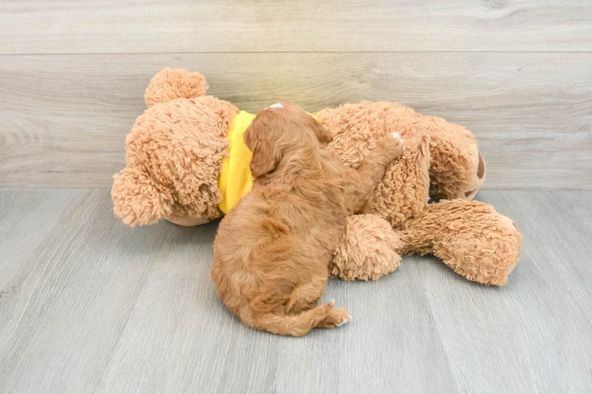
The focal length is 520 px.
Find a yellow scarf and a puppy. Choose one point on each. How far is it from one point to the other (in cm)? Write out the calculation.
Yellow scarf: pixel (236, 164), depth ~ 60.7 cm
Puppy: pixel (291, 222), depth ~ 54.1 cm
Difference across the image ~ 9.1 cm
Depth difference = 60.7 - 54.1 = 6.6 cm
Straight-line distance = sqrt(difference across the image**2 + depth difference**2) = sqrt(9.1**2 + 6.6**2) = 11.2 cm
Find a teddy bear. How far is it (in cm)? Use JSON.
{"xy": [374, 240], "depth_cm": 58.4}
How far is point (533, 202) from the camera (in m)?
0.73
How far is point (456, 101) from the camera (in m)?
0.68
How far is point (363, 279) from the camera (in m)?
0.59
